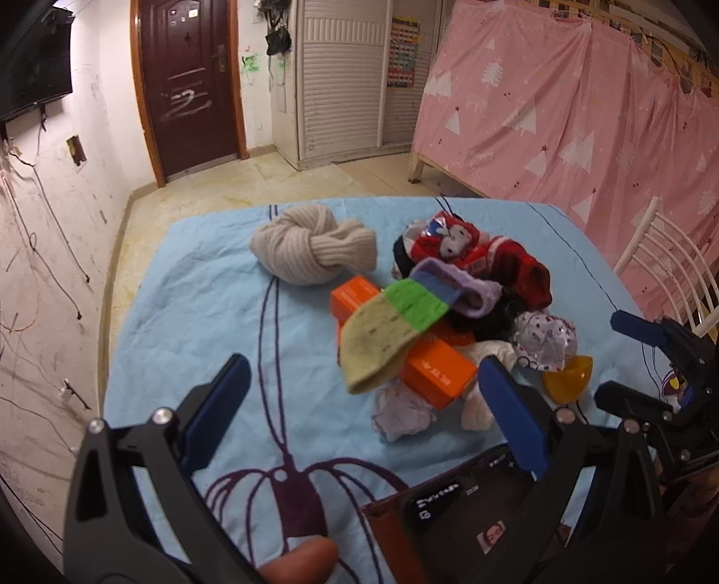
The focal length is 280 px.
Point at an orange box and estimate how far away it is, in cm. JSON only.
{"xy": [345, 298], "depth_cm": 15.8}
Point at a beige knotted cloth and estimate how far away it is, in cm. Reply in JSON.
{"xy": [303, 246], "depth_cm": 19.4}
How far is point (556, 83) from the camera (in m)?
0.856
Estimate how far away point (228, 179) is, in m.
1.924
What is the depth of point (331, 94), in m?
1.684
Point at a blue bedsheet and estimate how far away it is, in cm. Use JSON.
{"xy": [300, 457], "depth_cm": 13.0}
